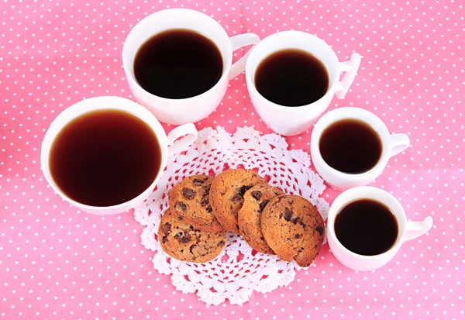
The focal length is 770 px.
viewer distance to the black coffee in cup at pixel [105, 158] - 65.4 cm
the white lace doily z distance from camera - 66.7 cm
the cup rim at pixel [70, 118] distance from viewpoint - 65.3 cm
